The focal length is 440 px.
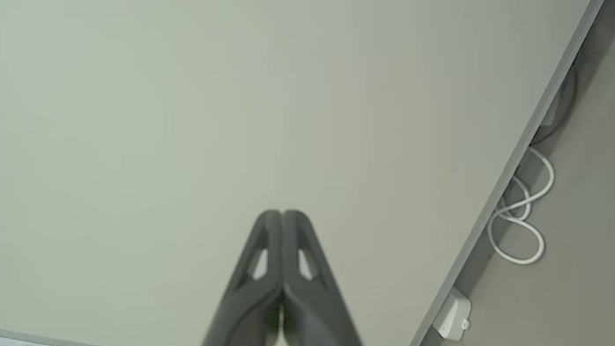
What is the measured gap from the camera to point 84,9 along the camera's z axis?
0.600 m

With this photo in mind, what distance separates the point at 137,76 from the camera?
646mm

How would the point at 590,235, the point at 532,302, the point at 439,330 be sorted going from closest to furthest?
the point at 590,235, the point at 532,302, the point at 439,330

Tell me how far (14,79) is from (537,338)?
3.007ft

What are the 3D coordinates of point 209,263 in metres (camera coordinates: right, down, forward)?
(-0.189, 0.173, 0.807)

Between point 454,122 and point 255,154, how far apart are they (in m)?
0.327

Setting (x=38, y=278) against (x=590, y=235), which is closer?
(x=590, y=235)

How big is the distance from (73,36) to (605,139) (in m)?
0.799

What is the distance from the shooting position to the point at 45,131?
2.201 ft

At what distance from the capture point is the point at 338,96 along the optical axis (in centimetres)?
68.1

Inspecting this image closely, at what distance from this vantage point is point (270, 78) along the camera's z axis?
2.174ft

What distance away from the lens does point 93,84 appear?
0.645 m

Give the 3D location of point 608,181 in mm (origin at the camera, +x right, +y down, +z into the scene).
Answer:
(438, 13, 642)

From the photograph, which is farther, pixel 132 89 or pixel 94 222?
pixel 94 222

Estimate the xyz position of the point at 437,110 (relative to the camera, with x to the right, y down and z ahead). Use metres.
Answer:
(0.204, -0.099, 0.703)

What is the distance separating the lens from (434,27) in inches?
25.46

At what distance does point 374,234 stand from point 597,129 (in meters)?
0.390

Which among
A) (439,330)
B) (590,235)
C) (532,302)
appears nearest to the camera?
(590,235)

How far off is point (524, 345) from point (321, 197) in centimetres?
42.4

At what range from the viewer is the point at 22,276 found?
0.792 meters

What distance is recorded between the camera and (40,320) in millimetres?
843

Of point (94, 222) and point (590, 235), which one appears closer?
point (590, 235)

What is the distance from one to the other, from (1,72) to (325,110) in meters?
0.493
